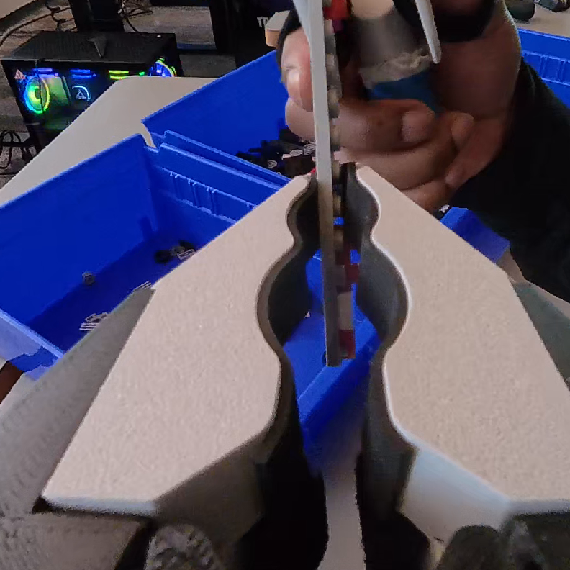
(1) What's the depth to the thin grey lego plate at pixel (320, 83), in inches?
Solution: 4.9 inches.
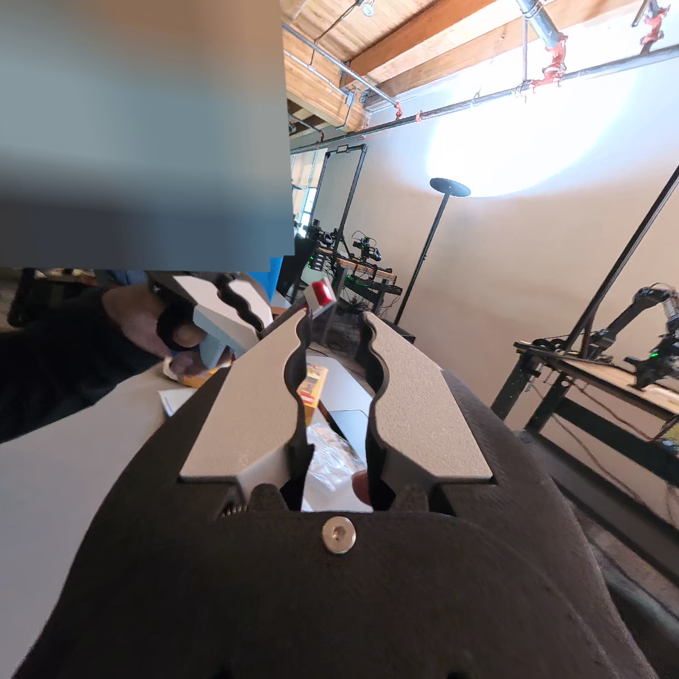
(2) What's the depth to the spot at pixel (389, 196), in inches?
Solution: 153.1 inches.
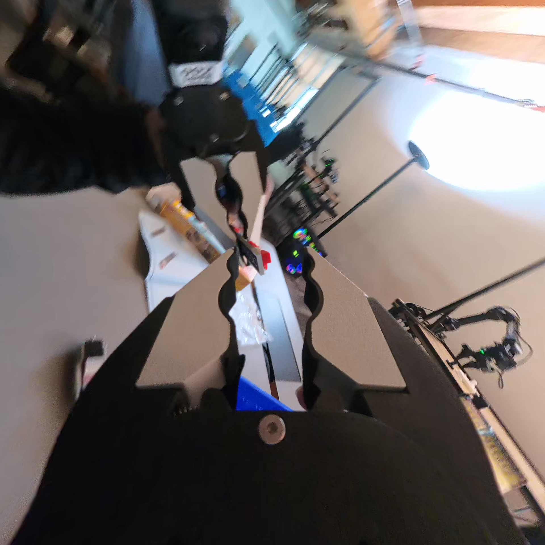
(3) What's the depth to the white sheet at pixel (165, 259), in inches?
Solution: 16.7 inches.
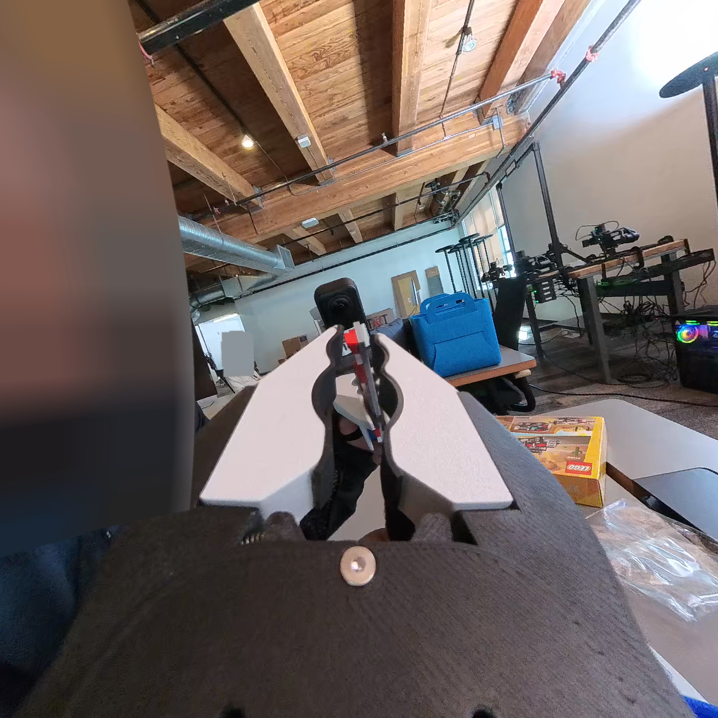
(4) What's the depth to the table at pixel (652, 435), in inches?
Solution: 20.8 inches.
